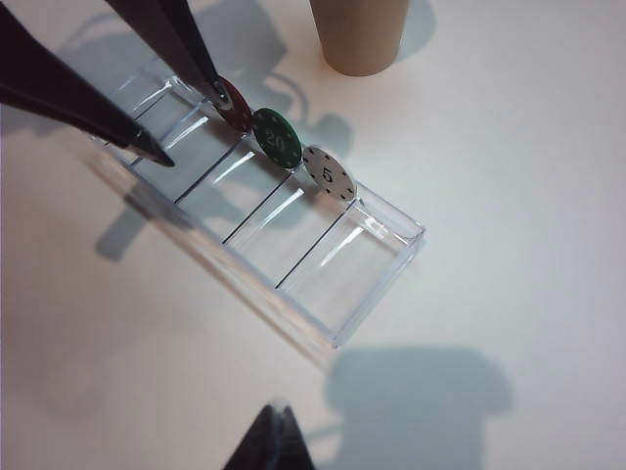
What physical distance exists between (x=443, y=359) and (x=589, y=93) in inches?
7.51

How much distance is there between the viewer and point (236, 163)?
281 mm

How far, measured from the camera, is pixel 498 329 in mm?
227

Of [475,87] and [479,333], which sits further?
[475,87]

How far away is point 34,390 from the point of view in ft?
0.78

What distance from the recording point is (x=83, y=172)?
0.950 ft

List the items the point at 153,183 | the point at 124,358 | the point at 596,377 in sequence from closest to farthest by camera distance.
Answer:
the point at 596,377 < the point at 124,358 < the point at 153,183

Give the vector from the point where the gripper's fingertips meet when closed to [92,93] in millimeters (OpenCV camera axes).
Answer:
(-68, -85, 56)

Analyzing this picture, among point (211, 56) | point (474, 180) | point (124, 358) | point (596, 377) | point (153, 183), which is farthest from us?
point (211, 56)

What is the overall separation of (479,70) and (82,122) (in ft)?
0.79

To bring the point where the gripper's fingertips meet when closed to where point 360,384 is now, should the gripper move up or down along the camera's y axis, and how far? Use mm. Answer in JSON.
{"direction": "down", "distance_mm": 38}

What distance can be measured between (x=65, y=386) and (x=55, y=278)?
0.06m

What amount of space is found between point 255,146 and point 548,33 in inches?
8.22

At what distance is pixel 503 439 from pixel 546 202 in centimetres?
12.8

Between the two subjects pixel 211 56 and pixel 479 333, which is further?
pixel 211 56

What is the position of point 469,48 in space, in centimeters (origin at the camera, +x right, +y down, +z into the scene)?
(10.1, -12.4, 29.9)

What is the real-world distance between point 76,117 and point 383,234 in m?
0.16

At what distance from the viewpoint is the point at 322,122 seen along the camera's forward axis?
28.8 cm

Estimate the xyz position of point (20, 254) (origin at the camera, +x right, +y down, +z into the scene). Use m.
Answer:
(-0.181, 0.012, 0.271)

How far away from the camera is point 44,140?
0.993ft

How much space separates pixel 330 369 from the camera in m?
0.23

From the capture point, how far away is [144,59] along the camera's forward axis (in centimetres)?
32.3

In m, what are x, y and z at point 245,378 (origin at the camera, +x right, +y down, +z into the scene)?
(-0.037, 0.074, 0.229)

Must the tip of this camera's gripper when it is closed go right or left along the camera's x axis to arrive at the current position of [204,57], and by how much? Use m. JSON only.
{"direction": "left", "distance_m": 0.035}

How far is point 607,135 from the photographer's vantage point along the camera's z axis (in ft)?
0.87

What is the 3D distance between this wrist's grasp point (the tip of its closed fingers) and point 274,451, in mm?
9

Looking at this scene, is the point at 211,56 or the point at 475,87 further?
the point at 211,56
